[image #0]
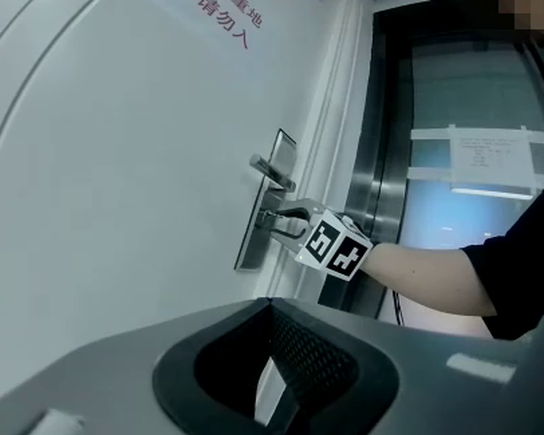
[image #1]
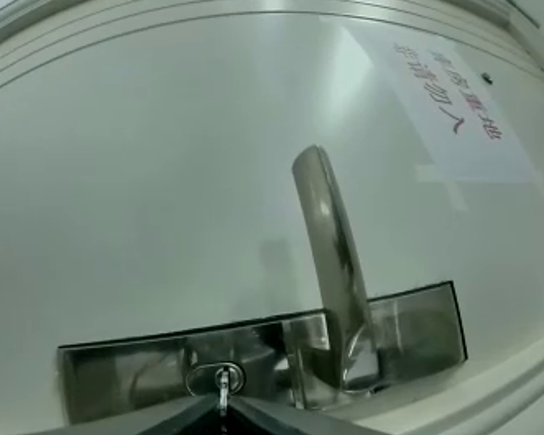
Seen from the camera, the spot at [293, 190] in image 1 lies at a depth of 8.5 inches.
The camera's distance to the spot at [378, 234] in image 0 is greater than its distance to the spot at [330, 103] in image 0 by 6.0 inches.
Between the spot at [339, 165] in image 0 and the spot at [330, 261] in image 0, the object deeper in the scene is the spot at [339, 165] in image 0.
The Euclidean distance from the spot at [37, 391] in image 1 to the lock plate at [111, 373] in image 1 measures 3.1 inches.
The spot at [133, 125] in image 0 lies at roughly 9.2 inches from the camera.
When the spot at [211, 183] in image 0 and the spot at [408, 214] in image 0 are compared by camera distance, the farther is the spot at [408, 214] in image 0.
